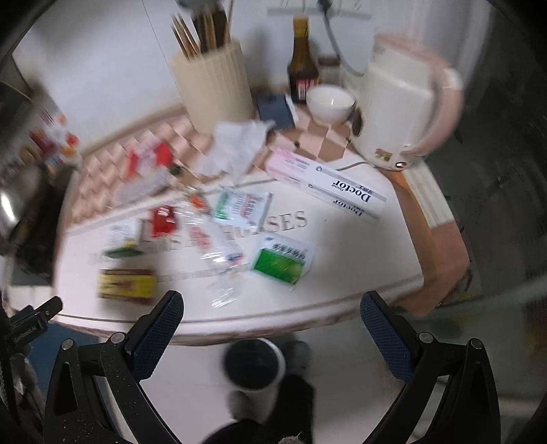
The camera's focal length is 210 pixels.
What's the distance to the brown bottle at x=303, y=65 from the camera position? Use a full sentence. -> From the lens, the brown bottle at x=303, y=65 is about 14.5 in away.
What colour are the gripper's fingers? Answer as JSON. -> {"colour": "black"}
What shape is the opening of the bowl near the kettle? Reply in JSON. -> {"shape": "round"}
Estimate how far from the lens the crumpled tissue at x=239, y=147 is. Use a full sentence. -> In camera coordinates, the crumpled tissue at x=239, y=147 has a depth of 16.2 in.
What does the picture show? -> A gripper's view of a white table holding scattered small packets, a long pink box, a kettle, a small bowl, a bottle and a holder full of utensils.
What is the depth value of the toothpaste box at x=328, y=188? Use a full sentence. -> In this image, the depth of the toothpaste box at x=328, y=188 is roughly 13.2 in.
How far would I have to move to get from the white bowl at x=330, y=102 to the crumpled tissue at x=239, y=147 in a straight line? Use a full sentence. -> A straight line from the white bowl at x=330, y=102 to the crumpled tissue at x=239, y=147 would be 8.9 in long.
